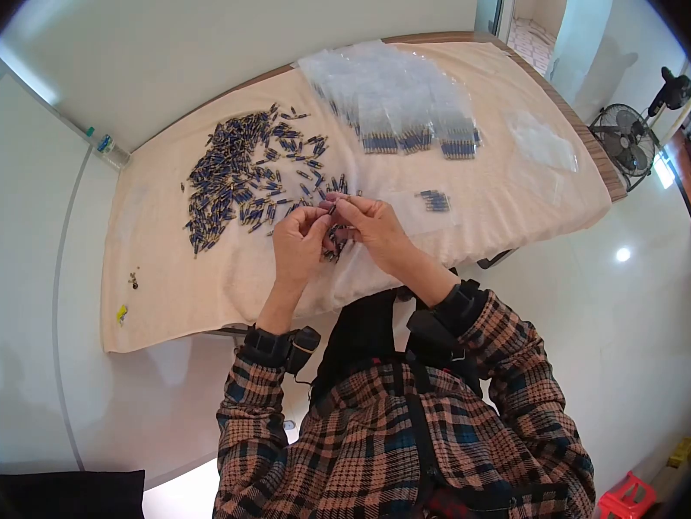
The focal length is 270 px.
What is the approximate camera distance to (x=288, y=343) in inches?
13.32

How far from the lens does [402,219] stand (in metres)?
0.418

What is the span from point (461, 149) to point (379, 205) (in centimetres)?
23.1

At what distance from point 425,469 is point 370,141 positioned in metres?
0.495

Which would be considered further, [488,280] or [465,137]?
[488,280]

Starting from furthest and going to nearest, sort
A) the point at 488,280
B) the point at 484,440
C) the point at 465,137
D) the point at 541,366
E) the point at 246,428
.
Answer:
1. the point at 488,280
2. the point at 465,137
3. the point at 246,428
4. the point at 541,366
5. the point at 484,440

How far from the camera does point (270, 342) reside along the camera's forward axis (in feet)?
1.055

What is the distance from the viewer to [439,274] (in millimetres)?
311

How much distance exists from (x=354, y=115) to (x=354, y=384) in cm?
51.0

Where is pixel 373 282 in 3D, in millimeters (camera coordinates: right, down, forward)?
(42, 35, 408)

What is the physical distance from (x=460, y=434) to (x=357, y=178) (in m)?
0.411

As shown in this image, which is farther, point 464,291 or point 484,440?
point 464,291

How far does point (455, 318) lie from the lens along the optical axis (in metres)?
0.308

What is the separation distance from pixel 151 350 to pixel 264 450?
2.272ft

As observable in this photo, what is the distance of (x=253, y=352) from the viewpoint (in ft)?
1.033

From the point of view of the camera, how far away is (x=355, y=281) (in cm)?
40.6

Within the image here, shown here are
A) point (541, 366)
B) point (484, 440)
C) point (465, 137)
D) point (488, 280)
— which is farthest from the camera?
point (488, 280)

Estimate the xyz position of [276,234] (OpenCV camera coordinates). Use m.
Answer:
(-0.087, -0.032, 0.330)

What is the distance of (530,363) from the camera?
251 mm

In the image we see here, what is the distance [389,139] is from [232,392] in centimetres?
49.3

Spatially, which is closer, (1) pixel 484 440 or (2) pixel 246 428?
(1) pixel 484 440

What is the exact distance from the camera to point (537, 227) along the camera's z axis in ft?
1.221

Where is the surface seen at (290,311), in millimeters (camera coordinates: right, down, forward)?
(-69, 65, 325)
